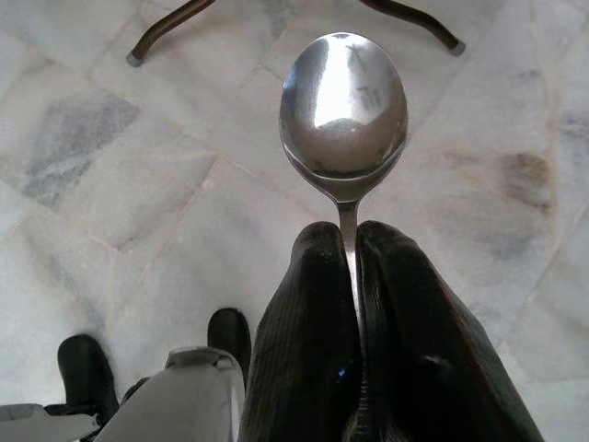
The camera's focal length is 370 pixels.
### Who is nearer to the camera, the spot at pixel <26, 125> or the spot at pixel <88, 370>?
The spot at pixel <88, 370>.

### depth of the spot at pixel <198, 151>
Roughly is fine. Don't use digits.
Sixty-nine centimetres.

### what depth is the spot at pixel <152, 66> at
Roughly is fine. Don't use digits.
Seventy-two centimetres.

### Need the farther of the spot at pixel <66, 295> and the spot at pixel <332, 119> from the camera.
The spot at pixel <66, 295>.

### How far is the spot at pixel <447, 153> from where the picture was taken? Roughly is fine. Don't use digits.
Sixty-eight centimetres.

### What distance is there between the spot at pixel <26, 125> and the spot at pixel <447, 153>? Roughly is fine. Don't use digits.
Eighty centimetres.

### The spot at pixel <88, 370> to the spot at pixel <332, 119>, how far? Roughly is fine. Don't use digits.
Sixty-four centimetres.

